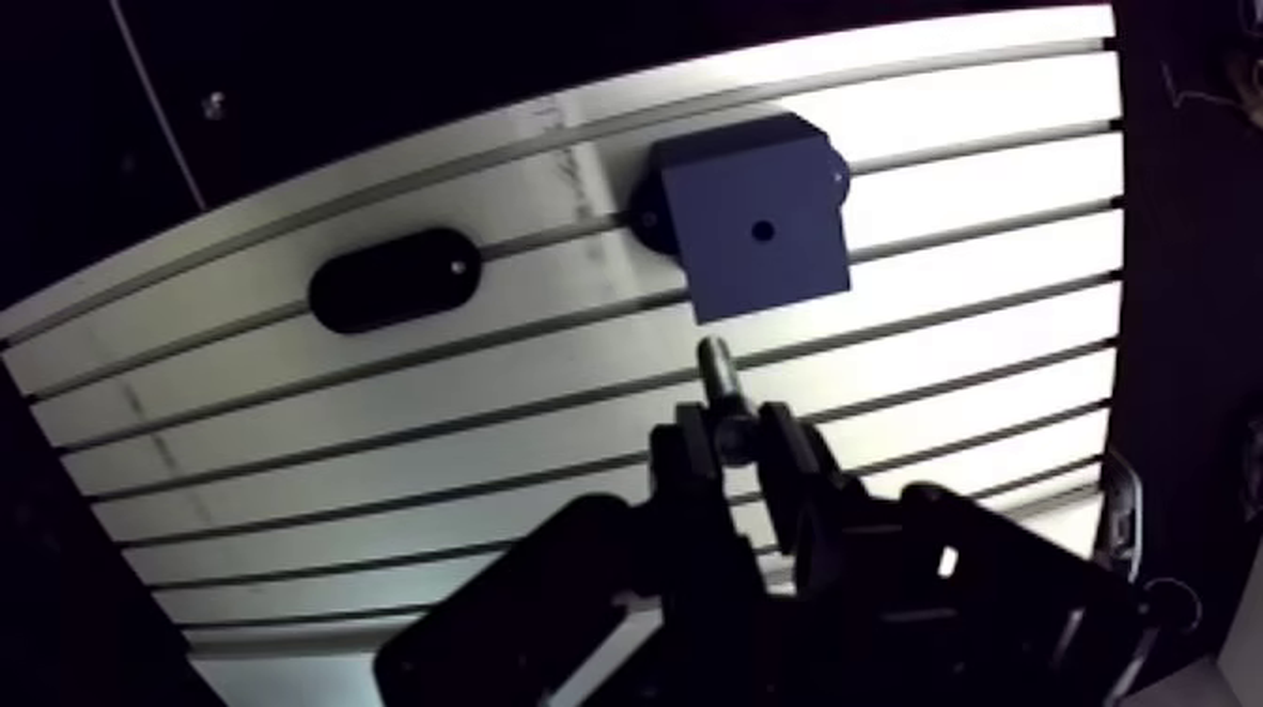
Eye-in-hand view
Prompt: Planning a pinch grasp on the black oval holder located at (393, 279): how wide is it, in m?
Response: 0.046 m.

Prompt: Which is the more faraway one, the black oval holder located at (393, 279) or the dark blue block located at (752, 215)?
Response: The black oval holder.

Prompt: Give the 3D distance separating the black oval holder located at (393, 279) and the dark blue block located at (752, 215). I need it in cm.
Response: 19.4 cm.

